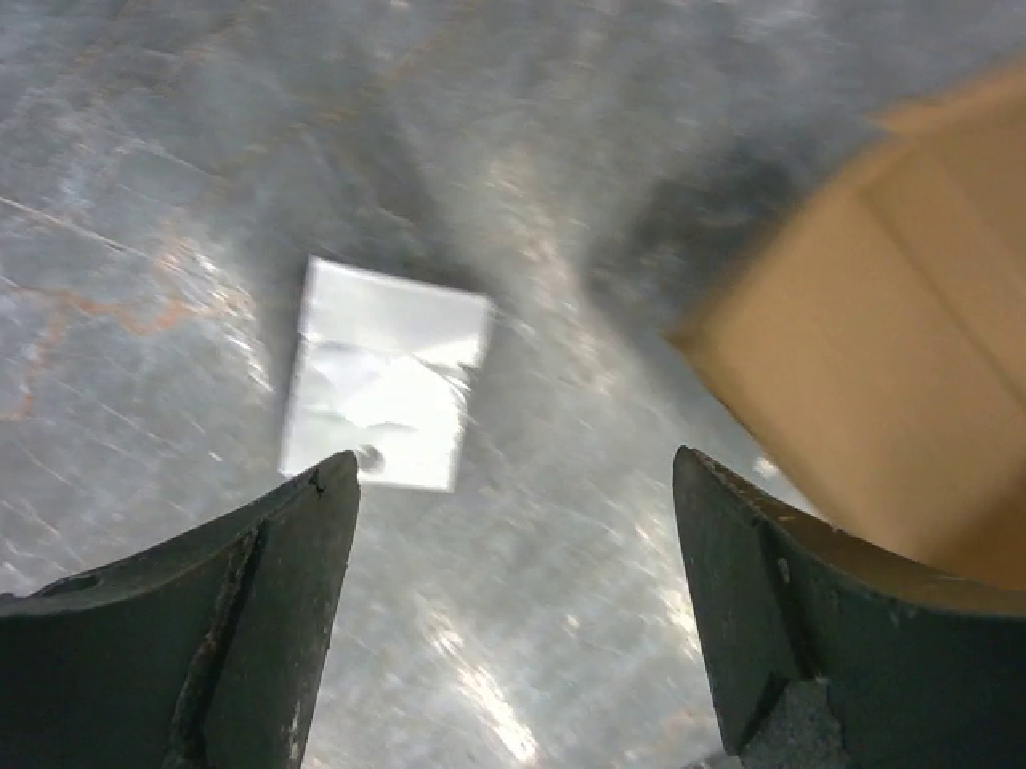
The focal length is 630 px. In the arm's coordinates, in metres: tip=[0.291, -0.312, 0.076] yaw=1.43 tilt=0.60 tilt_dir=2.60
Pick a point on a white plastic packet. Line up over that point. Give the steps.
White plastic packet: at (393, 348)
Spot straight below the gripper: (468, 392)
Gap right in the picture ≈ -0.023 m
Gap up in the picture ≈ 0.017 m
Picture right, in the arm's axes = (cos(yaw), sin(yaw)) = (cos(1.43), sin(1.43)) = (0.140, 0.990)
Picture up, in the arm's axes = (-sin(yaw), cos(yaw)) = (-0.990, 0.140)
Move = gap right × picture right + gap up × picture up = -0.023 × (0.140, 0.990) + 0.017 × (-0.990, 0.140) = (-0.020, -0.020) m
Target = tip + move = (0.291, -0.312) + (-0.020, -0.020) = (0.271, -0.332) m
Length of the move = √((-0.020)² + (-0.020)²) = 0.028 m
Lined up to begin with (within 0.02 m)? 0.028 ≥ 0.02, so no
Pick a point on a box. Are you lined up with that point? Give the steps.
Box: at (863, 348)
Spot straight below the gripper: (468, 392)
Gap right in the picture ≈ 0.128 m
Gap up in the picture ≈ 0.011 m
Picture right, in the arm's axes = (cos(yaw), sin(yaw)) = (cos(1.43), sin(1.43)) = (0.140, 0.990)
Picture up, in the arm's axes = (-sin(yaw), cos(yaw)) = (-0.990, 0.140)
Move = gap right × picture right + gap up × picture up = 0.128 × (0.140, 0.990) + 0.011 × (-0.990, 0.140) = (0.007, 0.128) m
Target = tip + move = (0.291, -0.312) + (0.007, 0.128) = (0.298, -0.184) m
Length of the move = √(0.007² + 0.128²) = 0.128 m
Lined up (within 0.02 m)? 0.128 ≥ 0.02, so no
